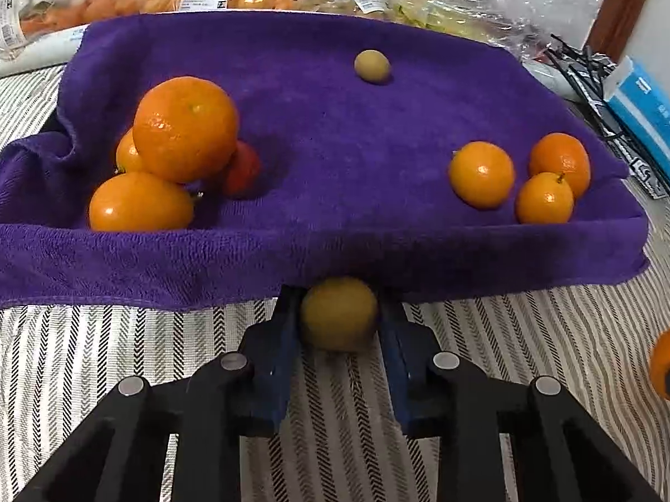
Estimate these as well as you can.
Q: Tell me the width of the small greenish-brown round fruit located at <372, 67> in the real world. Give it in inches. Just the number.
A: 1.0
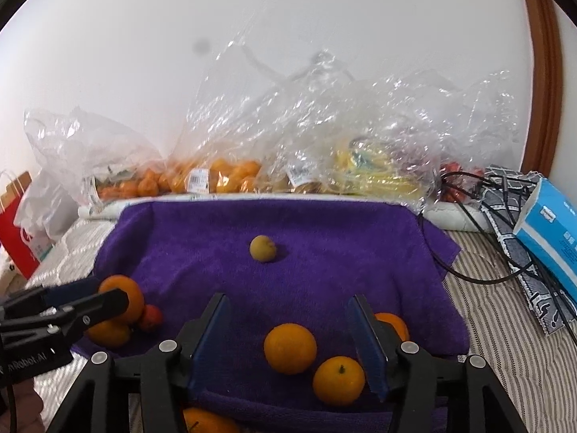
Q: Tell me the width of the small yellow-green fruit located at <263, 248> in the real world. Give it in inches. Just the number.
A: 1.1
